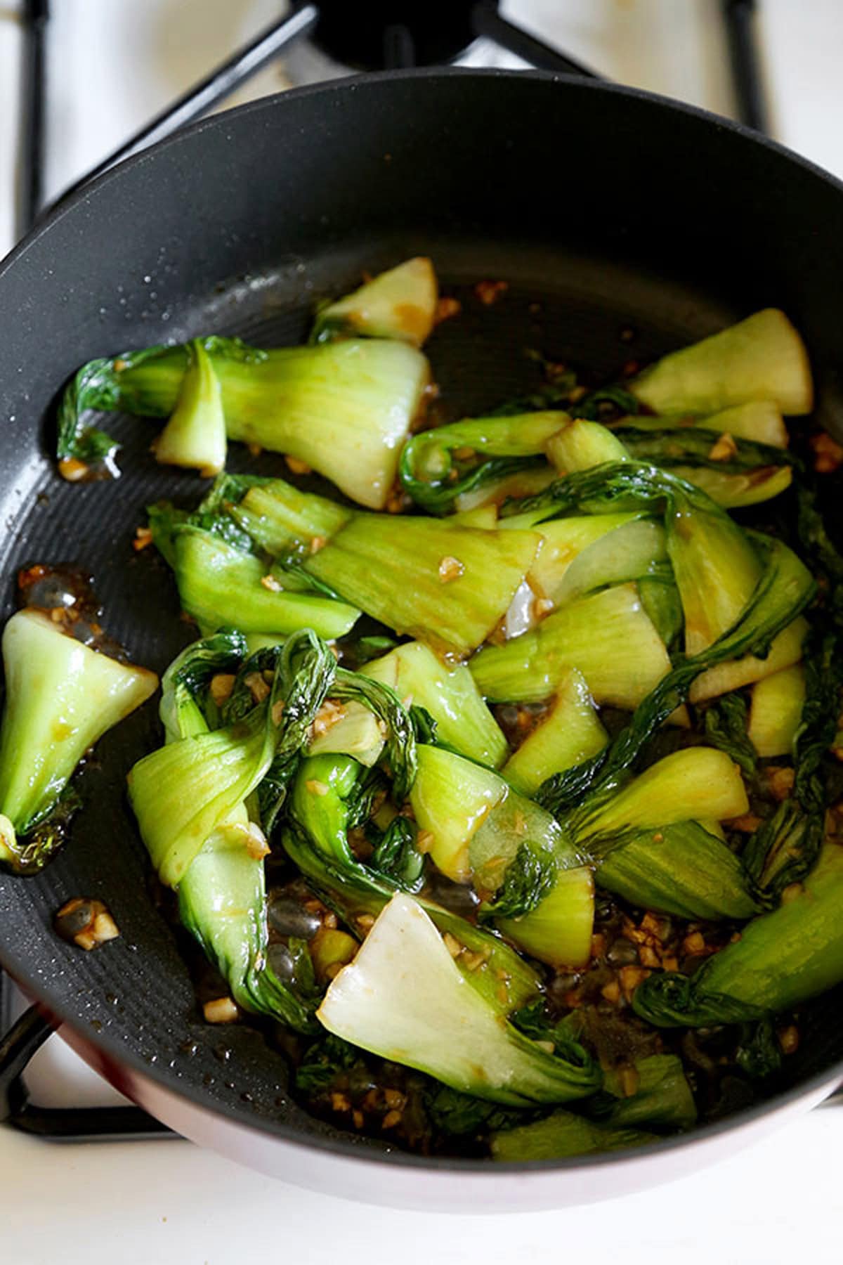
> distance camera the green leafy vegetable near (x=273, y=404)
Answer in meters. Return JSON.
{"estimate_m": 0.618}
